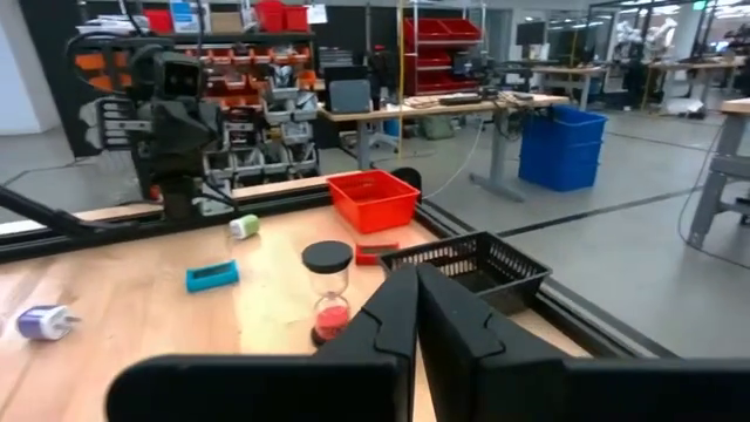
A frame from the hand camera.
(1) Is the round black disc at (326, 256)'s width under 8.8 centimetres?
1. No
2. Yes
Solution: 2.
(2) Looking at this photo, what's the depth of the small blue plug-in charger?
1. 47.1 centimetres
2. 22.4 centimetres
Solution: 1.
